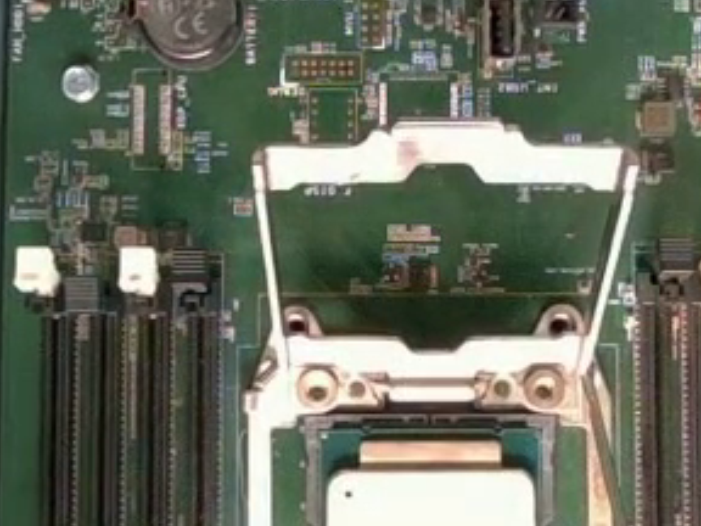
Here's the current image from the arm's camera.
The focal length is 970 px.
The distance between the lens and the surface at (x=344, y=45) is 20.5 centimetres.
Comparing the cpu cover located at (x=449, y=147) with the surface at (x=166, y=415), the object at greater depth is the surface at (x=166, y=415).
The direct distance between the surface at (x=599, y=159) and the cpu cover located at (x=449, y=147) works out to 2.5 centimetres.
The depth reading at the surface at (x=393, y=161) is 15.2 centimetres.
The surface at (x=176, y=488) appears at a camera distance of 20.4 centimetres.
